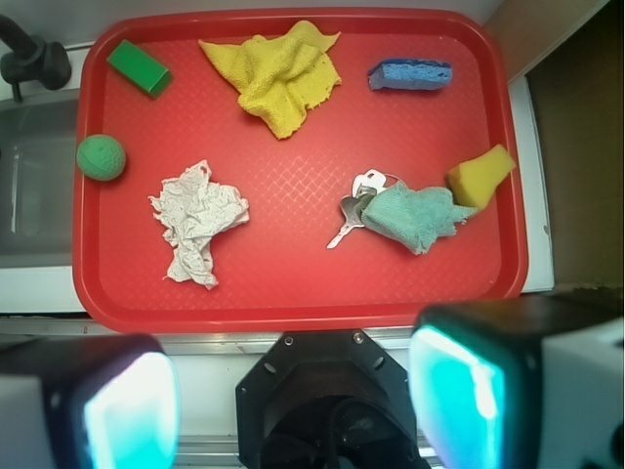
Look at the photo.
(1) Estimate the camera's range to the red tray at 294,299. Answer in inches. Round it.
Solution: 12 in.
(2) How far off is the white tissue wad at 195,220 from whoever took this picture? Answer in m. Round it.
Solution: 0.27 m.
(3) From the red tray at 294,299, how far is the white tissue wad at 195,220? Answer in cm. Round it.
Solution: 11 cm.
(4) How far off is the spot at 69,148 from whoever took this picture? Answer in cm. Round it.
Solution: 31 cm.
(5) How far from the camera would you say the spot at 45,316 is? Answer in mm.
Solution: 305 mm.
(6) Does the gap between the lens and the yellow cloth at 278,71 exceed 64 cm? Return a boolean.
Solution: False
